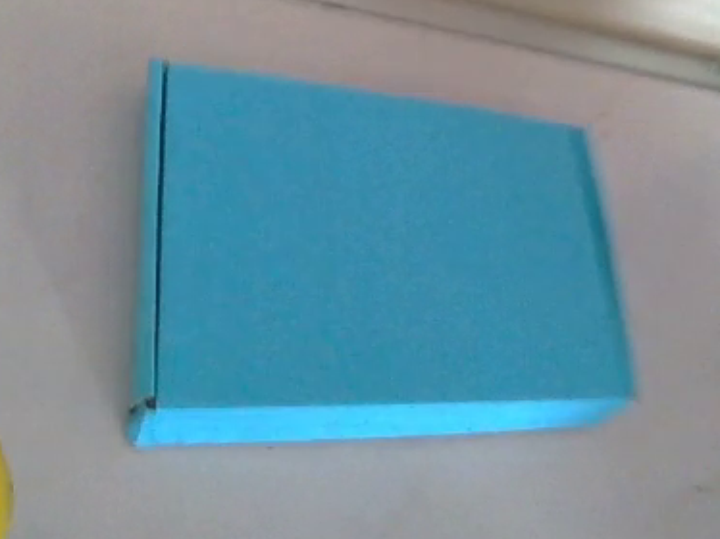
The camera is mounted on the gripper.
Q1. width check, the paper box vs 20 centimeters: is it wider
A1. no

